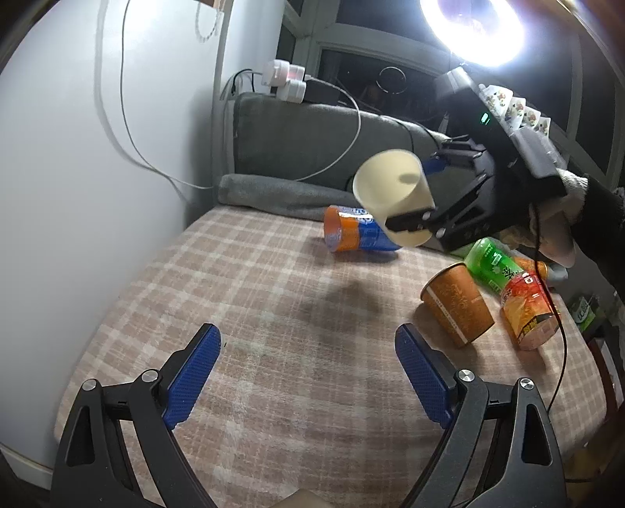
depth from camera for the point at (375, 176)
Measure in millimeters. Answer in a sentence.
Along the camera's viewing axis, the point at (375, 176) is 223 millimeters out.

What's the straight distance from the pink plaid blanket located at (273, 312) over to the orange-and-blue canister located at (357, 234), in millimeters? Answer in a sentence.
The segment joining the pink plaid blanket located at (273, 312) and the orange-and-blue canister located at (357, 234) has a length of 151 millimeters.

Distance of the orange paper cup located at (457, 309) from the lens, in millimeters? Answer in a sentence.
The camera sees the orange paper cup located at (457, 309) at a depth of 223 millimeters.

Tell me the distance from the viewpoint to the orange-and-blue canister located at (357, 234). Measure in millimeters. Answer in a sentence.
Judging by eye, the orange-and-blue canister located at (357, 234) is 313 millimeters from the camera.

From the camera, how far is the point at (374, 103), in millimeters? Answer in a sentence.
The camera sees the point at (374, 103) at a depth of 952 millimeters.

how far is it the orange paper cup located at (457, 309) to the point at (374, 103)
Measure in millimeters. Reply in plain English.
Straight-line distance, the orange paper cup located at (457, 309) to the point at (374, 103): 1102 millimeters.

